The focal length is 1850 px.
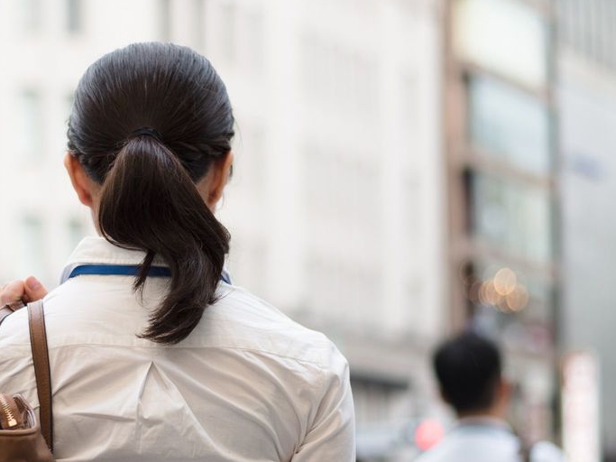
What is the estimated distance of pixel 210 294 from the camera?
244cm

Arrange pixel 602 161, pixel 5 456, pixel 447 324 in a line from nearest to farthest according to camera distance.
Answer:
pixel 5 456, pixel 447 324, pixel 602 161

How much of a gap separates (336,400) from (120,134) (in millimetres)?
469

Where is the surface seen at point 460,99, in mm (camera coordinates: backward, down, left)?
(-60244, -4244, -4907)

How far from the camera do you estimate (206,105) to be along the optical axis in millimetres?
2560

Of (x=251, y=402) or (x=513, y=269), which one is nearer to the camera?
(x=251, y=402)

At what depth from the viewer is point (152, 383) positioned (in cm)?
246

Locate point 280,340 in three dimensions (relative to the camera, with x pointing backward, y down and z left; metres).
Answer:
(-2.51, 0.15, 0.04)

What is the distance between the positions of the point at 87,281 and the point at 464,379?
10.2ft

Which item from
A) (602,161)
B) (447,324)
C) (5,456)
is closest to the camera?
(5,456)

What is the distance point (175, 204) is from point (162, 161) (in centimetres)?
6

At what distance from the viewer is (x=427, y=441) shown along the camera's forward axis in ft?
92.0

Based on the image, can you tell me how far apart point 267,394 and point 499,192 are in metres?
59.9

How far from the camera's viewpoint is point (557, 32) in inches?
2630

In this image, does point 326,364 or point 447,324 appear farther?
point 447,324

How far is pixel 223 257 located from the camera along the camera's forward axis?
8.05ft

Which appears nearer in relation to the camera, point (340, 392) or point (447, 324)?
point (340, 392)

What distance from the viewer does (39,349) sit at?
94.5 inches

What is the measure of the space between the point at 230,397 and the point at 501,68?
200 feet

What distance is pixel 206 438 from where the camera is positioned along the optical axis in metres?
2.45

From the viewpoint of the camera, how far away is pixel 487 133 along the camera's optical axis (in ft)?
202

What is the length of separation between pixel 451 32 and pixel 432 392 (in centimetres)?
1249

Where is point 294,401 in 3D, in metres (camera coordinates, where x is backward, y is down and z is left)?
(-2.51, 0.23, 0.02)
